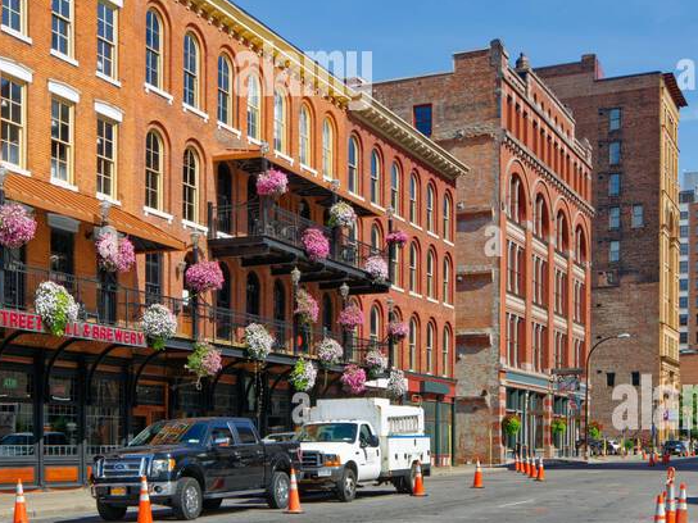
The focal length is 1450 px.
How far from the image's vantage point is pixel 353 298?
5615 cm

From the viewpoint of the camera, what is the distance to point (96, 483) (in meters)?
24.9

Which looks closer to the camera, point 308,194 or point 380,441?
point 380,441

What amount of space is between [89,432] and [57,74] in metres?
9.32

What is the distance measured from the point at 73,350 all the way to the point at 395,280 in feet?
83.3

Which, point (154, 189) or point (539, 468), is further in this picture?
point (539, 468)

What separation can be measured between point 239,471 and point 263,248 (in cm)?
1865

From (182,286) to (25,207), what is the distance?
9.55 m

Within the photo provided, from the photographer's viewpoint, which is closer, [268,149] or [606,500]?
[606,500]

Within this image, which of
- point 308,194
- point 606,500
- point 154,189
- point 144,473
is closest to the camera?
point 144,473

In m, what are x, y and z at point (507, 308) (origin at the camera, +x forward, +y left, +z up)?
(75.92, -8.19, -2.39)

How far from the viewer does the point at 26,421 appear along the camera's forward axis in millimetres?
35549

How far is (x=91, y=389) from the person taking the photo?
38.1m

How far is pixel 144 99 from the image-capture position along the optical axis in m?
41.4

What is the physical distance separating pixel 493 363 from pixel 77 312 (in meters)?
40.2

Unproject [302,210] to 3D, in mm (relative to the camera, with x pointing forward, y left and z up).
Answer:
(51323, 1668, 1799)

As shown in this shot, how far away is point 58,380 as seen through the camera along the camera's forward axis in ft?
121

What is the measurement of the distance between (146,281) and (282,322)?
953 cm

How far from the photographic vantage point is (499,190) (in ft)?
242

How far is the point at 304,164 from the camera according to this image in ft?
171

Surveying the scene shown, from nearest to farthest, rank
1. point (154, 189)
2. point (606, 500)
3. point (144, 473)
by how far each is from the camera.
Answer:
point (144, 473)
point (606, 500)
point (154, 189)

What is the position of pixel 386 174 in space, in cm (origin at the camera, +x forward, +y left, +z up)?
(6059, -157, 363)

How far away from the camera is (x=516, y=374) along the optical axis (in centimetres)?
7573
